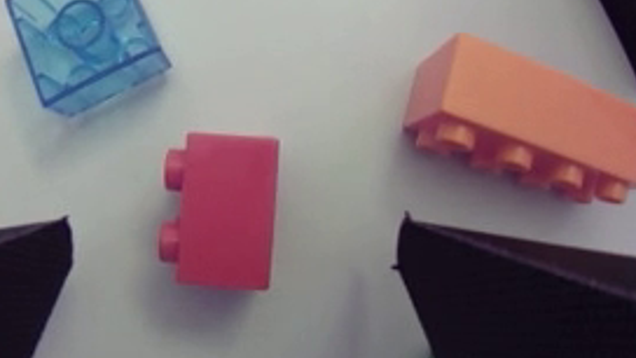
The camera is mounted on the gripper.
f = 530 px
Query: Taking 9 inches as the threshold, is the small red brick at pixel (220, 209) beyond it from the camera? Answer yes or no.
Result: No
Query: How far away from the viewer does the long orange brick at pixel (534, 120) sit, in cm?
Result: Close to 11.3 centimetres.
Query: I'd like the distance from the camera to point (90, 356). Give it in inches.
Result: 5.1 inches, roughly.
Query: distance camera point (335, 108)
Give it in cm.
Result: It's roughly 13.9 centimetres from the lens.
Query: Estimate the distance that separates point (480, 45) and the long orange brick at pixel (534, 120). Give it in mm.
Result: The distance is about 21 millimetres.
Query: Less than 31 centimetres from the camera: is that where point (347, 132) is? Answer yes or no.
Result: Yes
